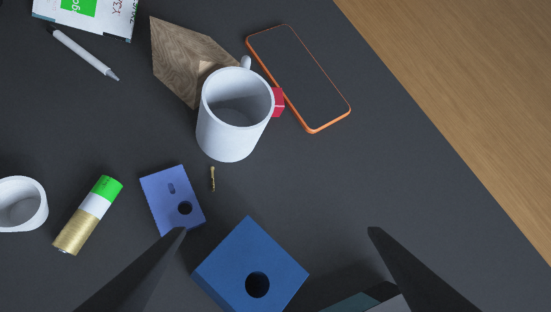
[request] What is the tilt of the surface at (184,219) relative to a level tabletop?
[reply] About 0 deg.
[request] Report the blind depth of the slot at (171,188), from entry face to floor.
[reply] About 0.5 centimeters.
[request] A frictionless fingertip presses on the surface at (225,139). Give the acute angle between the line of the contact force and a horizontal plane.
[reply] About 0 deg.
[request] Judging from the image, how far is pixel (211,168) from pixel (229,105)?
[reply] About 7.7 centimeters.
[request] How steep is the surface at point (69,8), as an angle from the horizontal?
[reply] About 36 deg.
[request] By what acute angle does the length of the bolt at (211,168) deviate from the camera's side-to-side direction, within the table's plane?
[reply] About 84 deg.
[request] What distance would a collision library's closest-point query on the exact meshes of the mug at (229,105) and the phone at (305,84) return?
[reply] About 4.6 centimeters.
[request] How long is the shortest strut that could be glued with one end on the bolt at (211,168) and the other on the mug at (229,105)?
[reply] About 1.0 centimeters.
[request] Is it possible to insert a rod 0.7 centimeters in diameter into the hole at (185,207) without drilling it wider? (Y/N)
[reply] Y.
